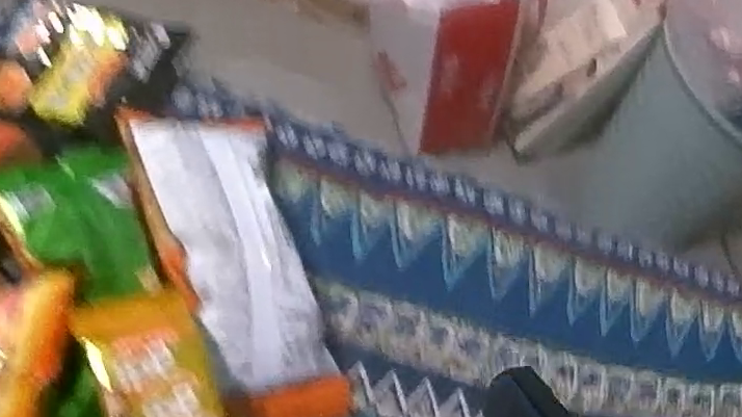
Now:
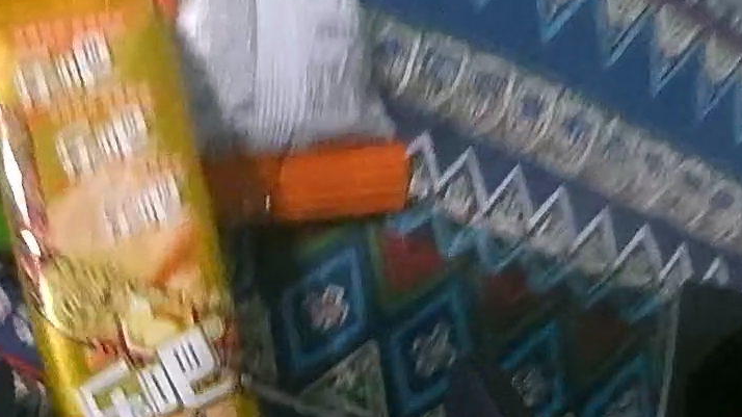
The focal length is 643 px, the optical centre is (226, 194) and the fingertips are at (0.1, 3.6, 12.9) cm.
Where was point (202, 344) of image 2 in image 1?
out of view
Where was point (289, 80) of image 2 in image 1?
[271, 350]
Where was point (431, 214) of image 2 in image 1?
out of view
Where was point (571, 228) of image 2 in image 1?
out of view
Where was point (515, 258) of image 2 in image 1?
out of view
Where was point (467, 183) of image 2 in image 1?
[392, 395]
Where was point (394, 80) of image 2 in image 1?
[339, 328]
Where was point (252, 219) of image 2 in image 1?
out of view
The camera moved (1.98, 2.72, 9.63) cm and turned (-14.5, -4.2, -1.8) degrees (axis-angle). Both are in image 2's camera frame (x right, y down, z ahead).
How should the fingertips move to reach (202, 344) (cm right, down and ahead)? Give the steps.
Same point in image 1: out of view, so can't triangulate
Estimated depth: about 12.1 cm
Right of the camera = (x - centre x) * depth / focal length = (202 - 226) * 12.1 / 643 = -0.5 cm
Down from the camera = (y - centre y) * depth / focal length = (344 - 194) * 12.1 / 643 = 2.8 cm
From the fingertips = (right, down, depth) - fingertips = (-0.5, 2.8, 12.1) - (0.1, 3.6, 12.9) = (-0.6, -0.8, -0.8) cm
Is that point where the fingertips would close? yes
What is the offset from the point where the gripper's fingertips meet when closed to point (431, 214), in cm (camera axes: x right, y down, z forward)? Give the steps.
Same point in image 1: out of view, so can't triangulate
Estimated depth: about 19.5 cm
Right of the camera: about 6.5 cm
Down from the camera: about 0.7 cm
From the fingertips = (right, down, depth) - fingertips = (6.5, 0.7, 19.5) - (0.1, 3.6, 12.9) = (6.4, -2.9, 6.6) cm
Is that point where the fingertips would close? no
